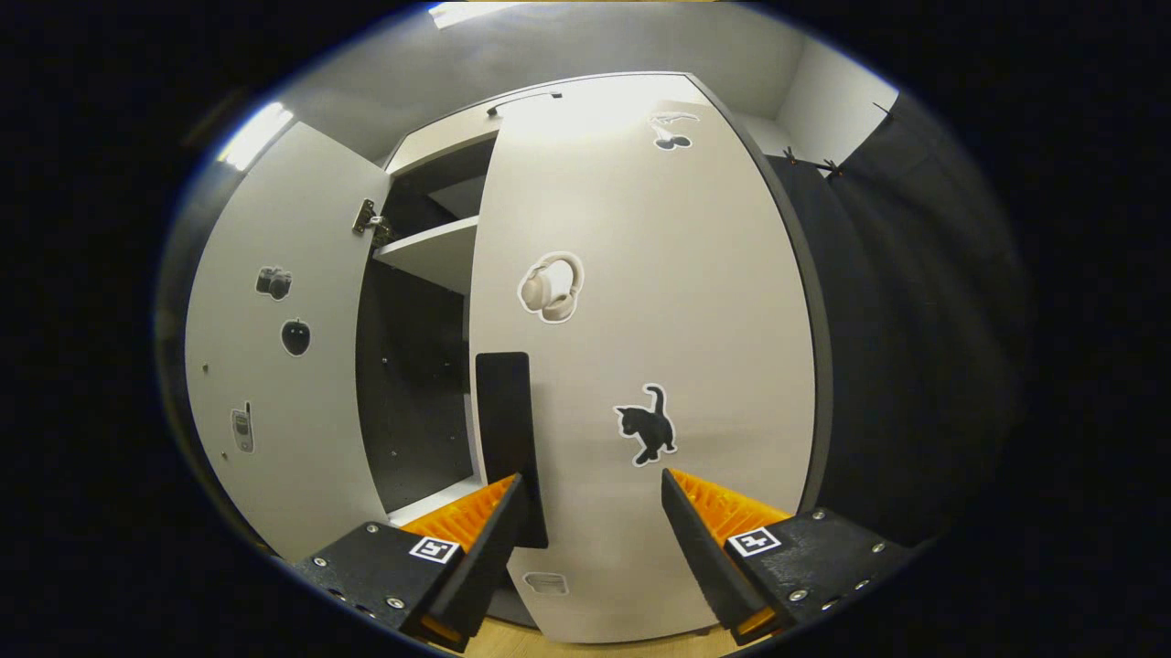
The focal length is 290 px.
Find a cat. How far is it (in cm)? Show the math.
Location: (648, 424)
Edge pixels: (618, 432), (670, 418)
Size in pixels = √((670 − 618)² + (432 − 418)²) = 54 px
Physical size ≈ 3.4 cm
Distance from the camera = focal length × physical size / size in pixels = 290 × 3.4 / 54 = 18.3 cm
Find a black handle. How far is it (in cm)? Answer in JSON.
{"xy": [505, 429], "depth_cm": 16.1}
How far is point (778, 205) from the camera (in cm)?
17.7
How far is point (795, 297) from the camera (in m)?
0.17
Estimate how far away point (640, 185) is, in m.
0.20
